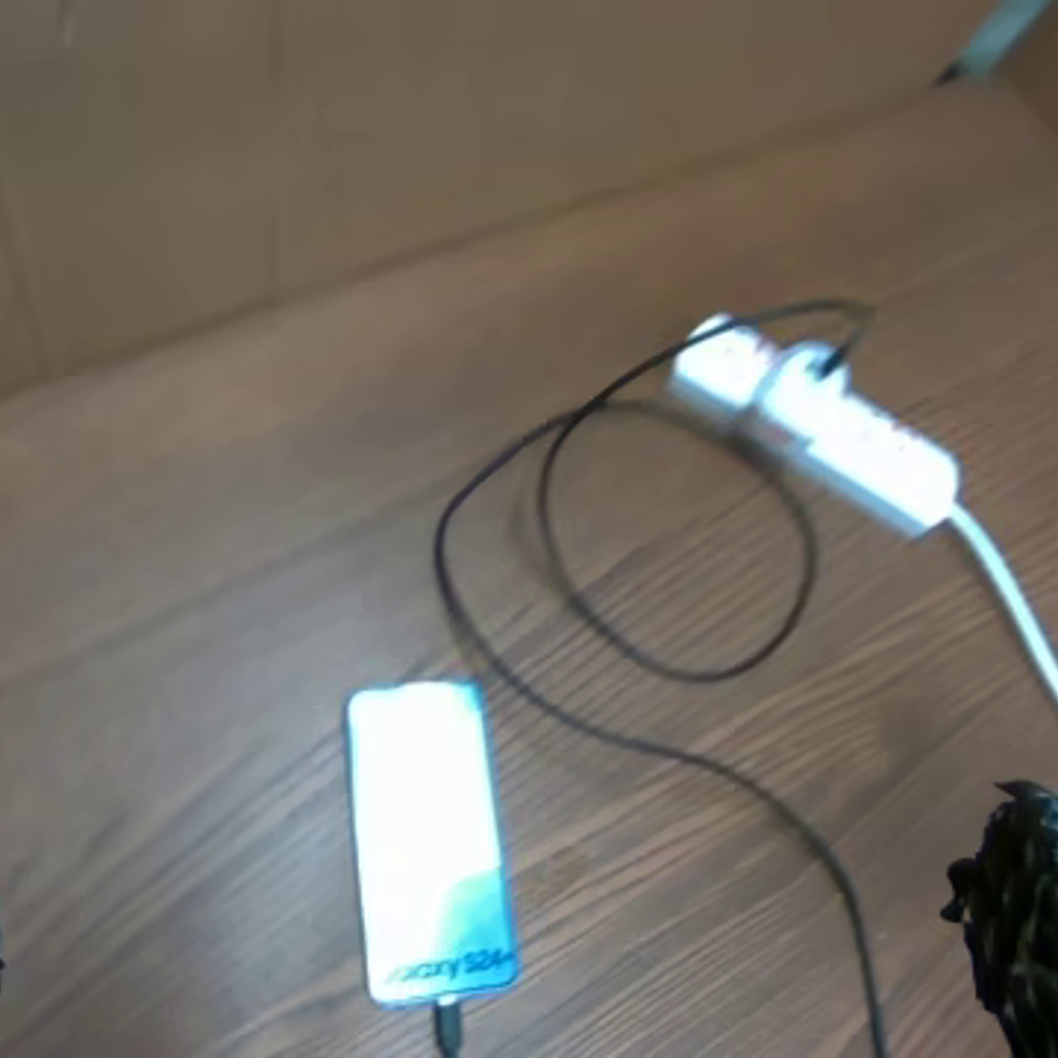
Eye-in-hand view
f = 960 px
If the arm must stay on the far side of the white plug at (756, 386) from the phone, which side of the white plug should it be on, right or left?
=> right
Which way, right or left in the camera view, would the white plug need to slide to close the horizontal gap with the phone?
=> left
